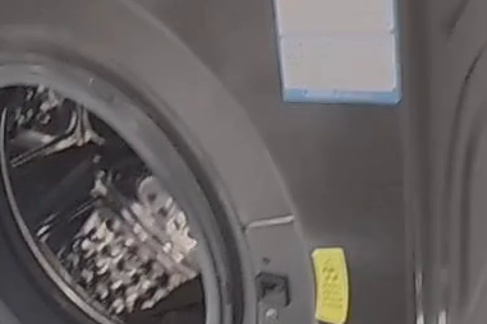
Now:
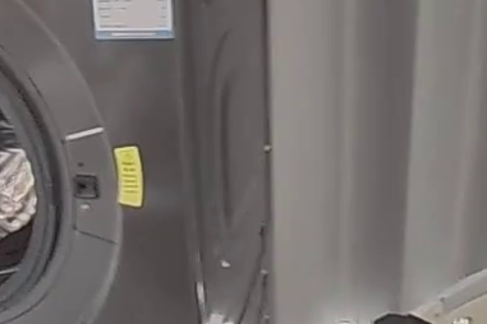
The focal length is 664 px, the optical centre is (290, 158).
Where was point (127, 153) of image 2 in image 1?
[327, 254]
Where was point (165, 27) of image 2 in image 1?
[386, 82]
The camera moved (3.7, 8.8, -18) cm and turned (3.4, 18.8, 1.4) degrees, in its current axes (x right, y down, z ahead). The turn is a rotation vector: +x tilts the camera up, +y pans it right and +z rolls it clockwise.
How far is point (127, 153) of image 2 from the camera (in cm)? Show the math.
Same point in image 1: (327, 254)
Lens distortion: small
With the camera's turn undone = (327, 254) rotated by (-3.4, -18.8, -1.4) degrees = (107, 301)
Shift in y = 301 - 153 = 148 px
Pixels from centre = 301 - 158 = 143 px
Depth = (focal length * move down - pixels from centre * move ahead) / shift = (664 * 8.8 - 143 * (-18)) / 148 = (5843.2 - (-2574)) / 148 = 8417.2 / 148 = 56.9 cm
